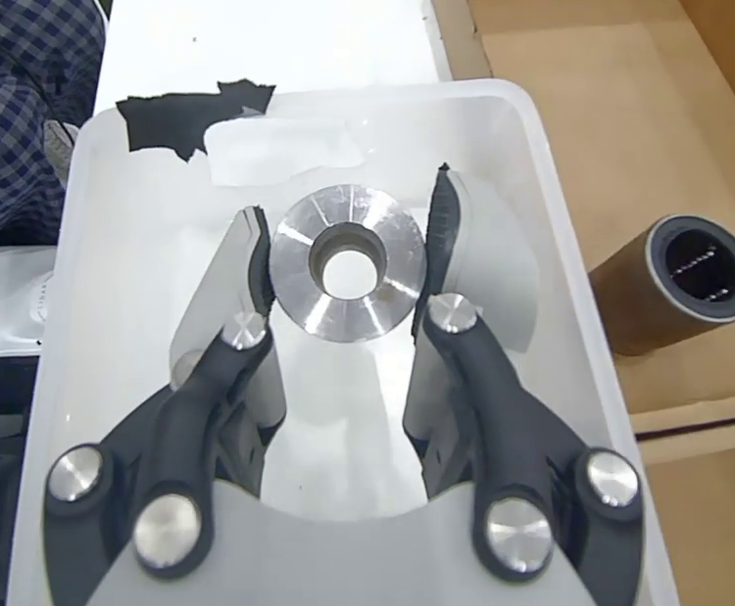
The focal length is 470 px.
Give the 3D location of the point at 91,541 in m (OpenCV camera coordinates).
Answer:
(-0.038, 0.032, 0.068)

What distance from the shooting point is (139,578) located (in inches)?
2.34

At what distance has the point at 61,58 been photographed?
490 mm

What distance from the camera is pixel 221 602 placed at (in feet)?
0.191

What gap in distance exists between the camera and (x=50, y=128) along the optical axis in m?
0.510

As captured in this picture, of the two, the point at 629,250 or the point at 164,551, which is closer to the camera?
the point at 164,551

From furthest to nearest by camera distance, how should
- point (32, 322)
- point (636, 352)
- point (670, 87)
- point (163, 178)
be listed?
point (32, 322)
point (670, 87)
point (636, 352)
point (163, 178)

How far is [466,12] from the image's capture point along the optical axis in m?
0.247

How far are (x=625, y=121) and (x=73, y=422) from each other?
1.139 ft

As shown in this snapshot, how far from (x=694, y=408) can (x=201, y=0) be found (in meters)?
0.407

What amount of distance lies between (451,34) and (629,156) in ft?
0.469

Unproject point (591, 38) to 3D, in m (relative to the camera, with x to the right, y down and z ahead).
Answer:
(0.167, -0.194, 0.316)

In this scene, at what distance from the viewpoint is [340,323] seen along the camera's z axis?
111 millimetres

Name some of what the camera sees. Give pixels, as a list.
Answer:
- clear plastic bin [569, 262]
- metal ring [346, 272]

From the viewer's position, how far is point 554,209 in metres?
0.187

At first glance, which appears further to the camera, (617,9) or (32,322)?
(32,322)

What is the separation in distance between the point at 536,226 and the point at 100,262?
0.620 ft

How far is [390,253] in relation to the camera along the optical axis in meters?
0.114
